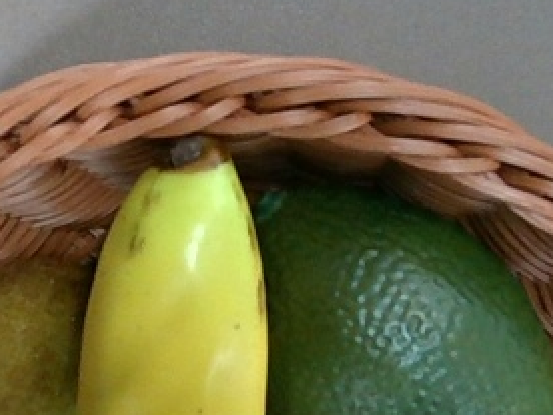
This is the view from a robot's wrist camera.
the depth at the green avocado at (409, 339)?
approx. 6.1 in
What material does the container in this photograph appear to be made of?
The container appears to be made of woven wicker.
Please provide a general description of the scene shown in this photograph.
The photograph is a close view of a woven brown basket resting against a plain grey background. Inside it are a yellow banana with a dark tip, a large dark green fruit with bumpy, glossy skin to its right, and a partly visible brownish-yellow item to its left.
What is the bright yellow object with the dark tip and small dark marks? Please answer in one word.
Banana
